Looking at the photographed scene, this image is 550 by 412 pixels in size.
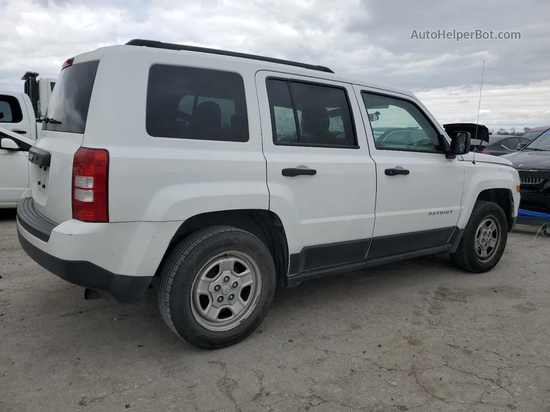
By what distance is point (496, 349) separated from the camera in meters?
3.03

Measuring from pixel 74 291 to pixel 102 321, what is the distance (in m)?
0.73

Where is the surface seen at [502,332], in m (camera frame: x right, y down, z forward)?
(1.72, 0.96, 3.30)

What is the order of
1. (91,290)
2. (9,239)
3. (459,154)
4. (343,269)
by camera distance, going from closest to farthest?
(91,290)
(343,269)
(459,154)
(9,239)

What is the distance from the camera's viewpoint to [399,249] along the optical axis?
396 cm

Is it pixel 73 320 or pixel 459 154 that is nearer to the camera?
pixel 73 320

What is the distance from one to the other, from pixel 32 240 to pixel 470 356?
9.69 feet

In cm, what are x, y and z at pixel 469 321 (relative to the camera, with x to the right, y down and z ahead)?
(155, 92, 349)

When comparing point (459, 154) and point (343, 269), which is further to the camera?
point (459, 154)

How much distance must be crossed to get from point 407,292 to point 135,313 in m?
2.46

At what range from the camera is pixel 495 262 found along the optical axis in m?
4.89

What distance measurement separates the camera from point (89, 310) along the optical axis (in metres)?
3.50

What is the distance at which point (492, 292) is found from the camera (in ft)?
13.8

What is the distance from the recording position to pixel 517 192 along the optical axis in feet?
16.4

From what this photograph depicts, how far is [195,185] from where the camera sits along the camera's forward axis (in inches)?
106

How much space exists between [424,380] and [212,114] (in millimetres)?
2112

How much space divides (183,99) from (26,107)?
618cm

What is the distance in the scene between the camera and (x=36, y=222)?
2830mm

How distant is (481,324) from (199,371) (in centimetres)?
222

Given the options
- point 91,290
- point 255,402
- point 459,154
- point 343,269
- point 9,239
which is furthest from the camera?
point 9,239

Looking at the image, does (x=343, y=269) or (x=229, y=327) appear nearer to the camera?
(x=229, y=327)

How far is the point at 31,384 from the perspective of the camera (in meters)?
2.49

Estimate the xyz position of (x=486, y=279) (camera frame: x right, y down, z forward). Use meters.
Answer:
(2.22, 0.77, 4.60)
